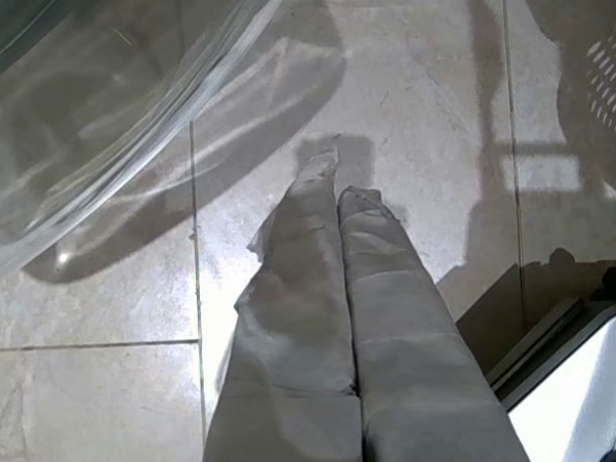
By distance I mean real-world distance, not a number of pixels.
Q: What's the as-the-crow-flies distance from the point at (x=290, y=99) to the point at (x=71, y=406)?
A: It's about 0.38 metres.
Q: Give the depth of the point at (x=210, y=239) relative to the camera.
A: Somewhere near 0.67 metres.
Q: What distance separates the point at (x=504, y=214) from the point at (x=63, y=306)?
A: I get 0.46 metres.
Q: In this picture, how far from the camera is the point at (x=63, y=306)?
A: It's about 0.65 metres away.
Q: How far does the point at (x=580, y=403) lie from the point of view of this shot?
A: Roughly 0.43 metres.
Q: Distance of the point at (x=290, y=99) from the lens?
A: Roughly 0.68 metres from the viewpoint.
